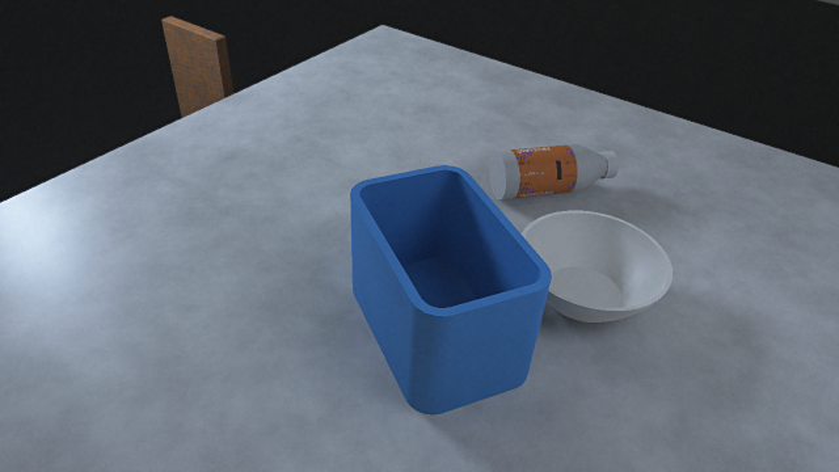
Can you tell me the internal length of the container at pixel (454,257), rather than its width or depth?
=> 5.9 inches
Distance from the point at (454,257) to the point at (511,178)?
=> 4.9 inches
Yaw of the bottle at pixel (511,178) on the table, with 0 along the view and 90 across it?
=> 74°
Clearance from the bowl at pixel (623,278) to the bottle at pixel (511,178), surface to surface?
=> 2.9 inches
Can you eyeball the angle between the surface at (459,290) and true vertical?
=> 90°
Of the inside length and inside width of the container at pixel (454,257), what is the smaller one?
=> 3.6 inches
